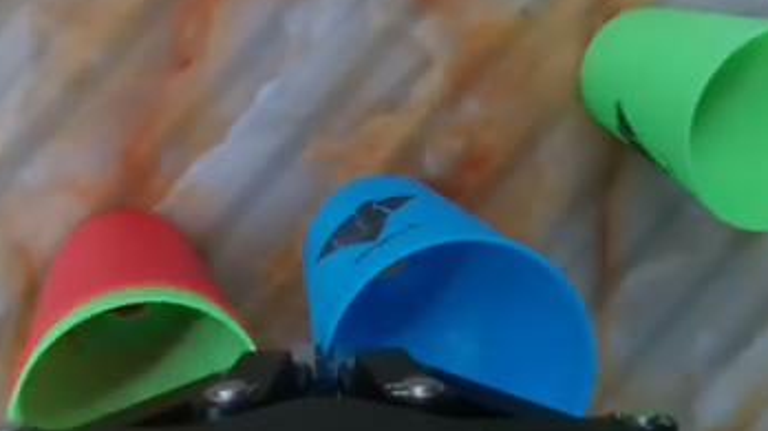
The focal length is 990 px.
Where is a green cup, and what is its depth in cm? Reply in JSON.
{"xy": [738, 96], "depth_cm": 40.9}
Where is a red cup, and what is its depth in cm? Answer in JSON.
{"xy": [133, 332], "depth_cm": 38.3}
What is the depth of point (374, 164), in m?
0.407
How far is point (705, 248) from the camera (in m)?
0.461
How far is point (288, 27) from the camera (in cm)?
38.4
